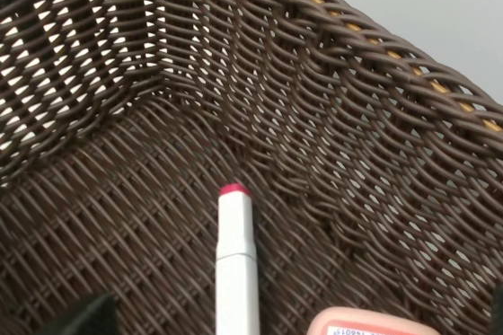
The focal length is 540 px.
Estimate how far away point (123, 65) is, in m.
0.27
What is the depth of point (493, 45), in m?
0.32
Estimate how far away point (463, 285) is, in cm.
22.6
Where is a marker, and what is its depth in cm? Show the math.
Pixel: (238, 293)
Edges: (215, 288), (258, 287)
Size in the image = √((258 − 215)² + (288 − 287)²) = 43 px
Physical size ≈ 1.8 cm
Distance from the camera = focal length × physical size / size in the image = 540 × 1.8 / 43 = 22.6 cm
